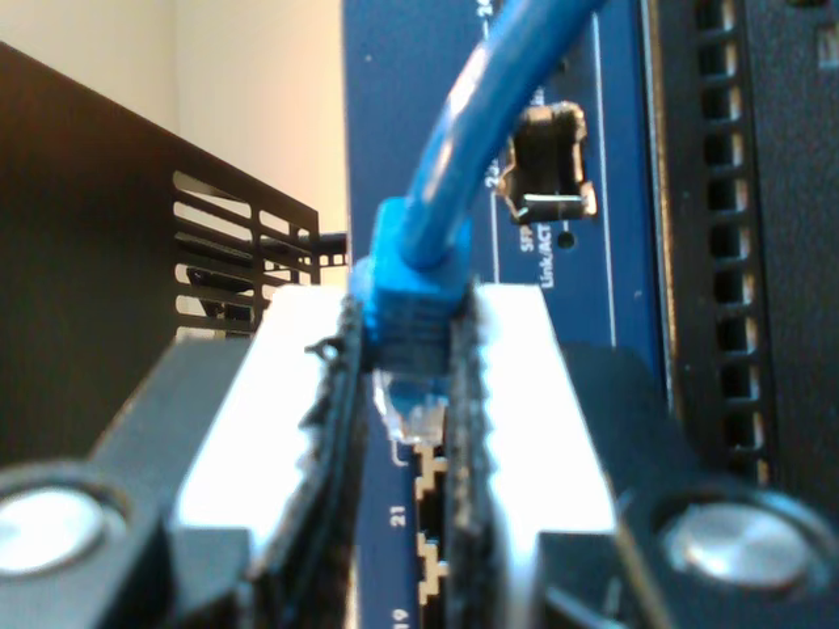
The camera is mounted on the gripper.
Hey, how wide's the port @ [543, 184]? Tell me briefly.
roughly 1.1 cm
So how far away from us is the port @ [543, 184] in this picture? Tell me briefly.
11.3 cm or so.
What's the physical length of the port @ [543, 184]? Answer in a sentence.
That's around 1.7 cm.
